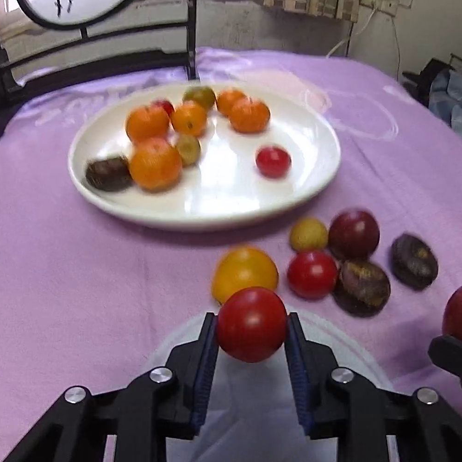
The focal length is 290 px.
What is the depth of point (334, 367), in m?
0.09
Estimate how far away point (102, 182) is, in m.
0.20
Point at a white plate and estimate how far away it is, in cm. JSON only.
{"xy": [300, 197], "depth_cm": 18.8}
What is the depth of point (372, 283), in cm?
17.2
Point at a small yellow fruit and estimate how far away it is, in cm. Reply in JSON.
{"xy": [308, 234], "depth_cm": 19.6}
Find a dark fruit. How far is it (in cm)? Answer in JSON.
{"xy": [108, 172], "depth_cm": 19.8}
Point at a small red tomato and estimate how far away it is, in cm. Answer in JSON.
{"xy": [250, 323], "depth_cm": 10.5}
